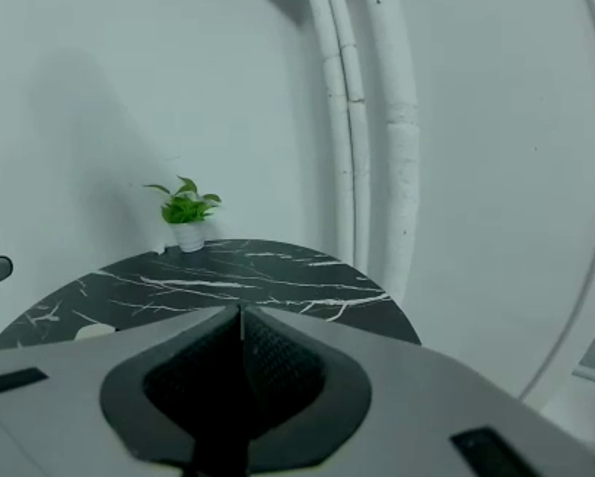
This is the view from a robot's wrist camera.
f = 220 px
Query: How far off is the surface at x=187, y=88 from whoever took this picture (m)?
Result: 0.548m.
Query: the depth at the surface at x=261, y=218 (m)?
Result: 0.870m.
Query: Which is closer to the camera if you compare the surface at x=242, y=242 and the surface at x=296, y=162?
Result: The surface at x=242, y=242.
Query: Give me the range from the camera to the surface at x=295, y=161. I need it in m.
Result: 0.911m.
